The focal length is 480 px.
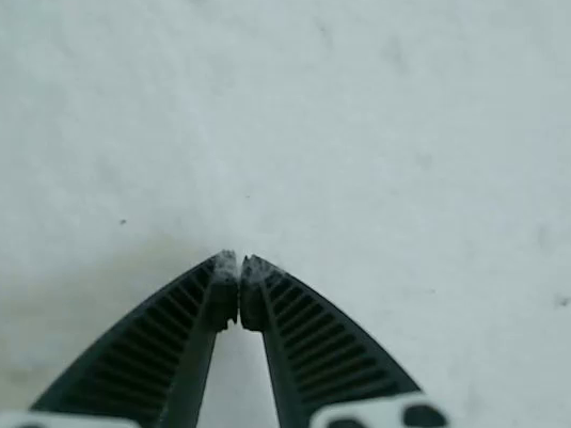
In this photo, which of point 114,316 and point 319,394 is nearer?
point 319,394

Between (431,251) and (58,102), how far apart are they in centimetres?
13.5

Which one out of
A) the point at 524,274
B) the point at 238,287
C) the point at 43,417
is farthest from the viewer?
the point at 524,274

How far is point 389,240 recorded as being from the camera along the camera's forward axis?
0.17 metres

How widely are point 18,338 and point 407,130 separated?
14.6 cm

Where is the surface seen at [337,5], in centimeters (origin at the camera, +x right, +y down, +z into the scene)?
(1.8, -7.3, 17.1)

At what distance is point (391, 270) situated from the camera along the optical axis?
171 millimetres

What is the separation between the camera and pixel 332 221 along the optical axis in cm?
16.7

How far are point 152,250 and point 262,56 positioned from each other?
0.08m

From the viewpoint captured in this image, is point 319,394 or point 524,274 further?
point 524,274

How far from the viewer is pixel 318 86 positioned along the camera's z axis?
0.553 feet

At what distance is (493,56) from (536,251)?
7.3 cm

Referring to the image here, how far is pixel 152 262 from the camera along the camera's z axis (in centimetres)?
15.6

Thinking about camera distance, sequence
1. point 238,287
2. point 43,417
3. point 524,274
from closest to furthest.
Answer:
1. point 43,417
2. point 238,287
3. point 524,274

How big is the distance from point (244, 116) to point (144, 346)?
0.09 m

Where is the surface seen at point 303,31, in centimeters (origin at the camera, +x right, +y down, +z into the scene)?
(0.6, -6.3, 16.9)

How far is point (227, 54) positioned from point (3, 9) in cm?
7.3

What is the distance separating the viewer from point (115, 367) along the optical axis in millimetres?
92

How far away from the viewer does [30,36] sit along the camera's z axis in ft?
0.50

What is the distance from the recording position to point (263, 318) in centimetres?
12.0

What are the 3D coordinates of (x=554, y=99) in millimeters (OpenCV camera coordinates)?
(99, -42, 185)

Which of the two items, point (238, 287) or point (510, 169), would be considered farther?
point (510, 169)

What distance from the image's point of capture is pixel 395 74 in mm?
174
